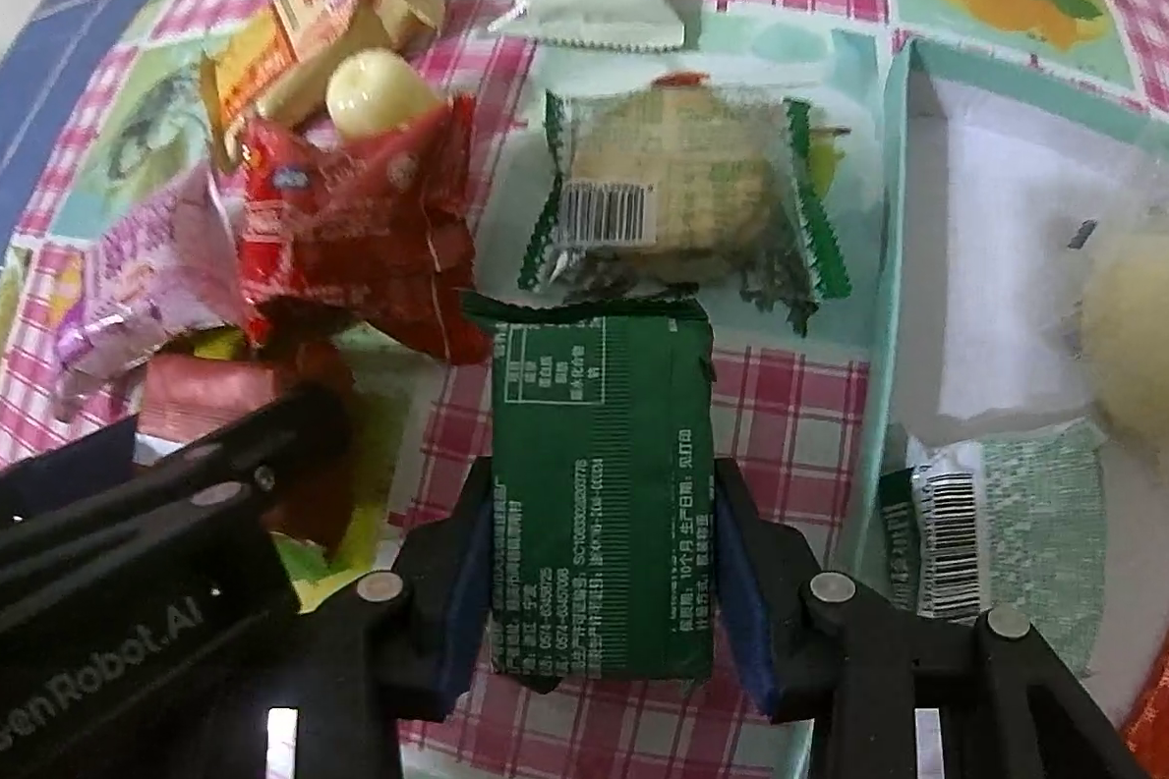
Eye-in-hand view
Input: the green packet seen at 600,391, width
Output: 1.5 in
Input: Tell me the distance between the camera and the green packet seen at 600,391.
Output: 4.3 in
